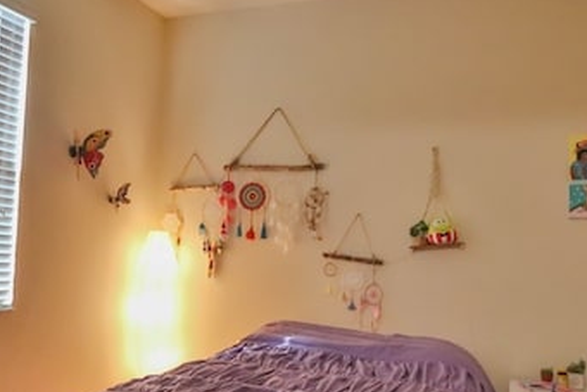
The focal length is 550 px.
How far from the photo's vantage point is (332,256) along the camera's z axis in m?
3.40

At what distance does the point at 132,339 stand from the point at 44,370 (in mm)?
720

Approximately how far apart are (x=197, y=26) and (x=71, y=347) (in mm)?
2306

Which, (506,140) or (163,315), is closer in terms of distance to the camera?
(506,140)

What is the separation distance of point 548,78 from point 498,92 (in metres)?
0.27

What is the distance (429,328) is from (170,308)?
1.76 metres

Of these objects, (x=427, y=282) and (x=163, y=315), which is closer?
(x=427, y=282)

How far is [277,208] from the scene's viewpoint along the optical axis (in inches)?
141

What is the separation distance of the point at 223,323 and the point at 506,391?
180 cm

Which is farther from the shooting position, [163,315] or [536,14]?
[163,315]

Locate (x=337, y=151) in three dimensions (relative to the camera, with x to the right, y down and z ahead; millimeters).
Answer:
(280, -272, 3500)

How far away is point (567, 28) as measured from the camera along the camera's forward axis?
3.10 metres

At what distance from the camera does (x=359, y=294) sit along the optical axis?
331cm

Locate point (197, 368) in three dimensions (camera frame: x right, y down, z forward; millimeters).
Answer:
(-431, 782, 2458)

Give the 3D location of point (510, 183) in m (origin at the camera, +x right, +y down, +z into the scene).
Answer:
(1.22, -0.06, 3.08)

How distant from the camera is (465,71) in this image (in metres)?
3.28

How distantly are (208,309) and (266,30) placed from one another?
6.25 feet

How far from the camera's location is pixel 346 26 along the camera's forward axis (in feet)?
11.8

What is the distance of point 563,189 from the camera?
2.97 m

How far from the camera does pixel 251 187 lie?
12.0 ft

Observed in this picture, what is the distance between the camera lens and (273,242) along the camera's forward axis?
3.58 m
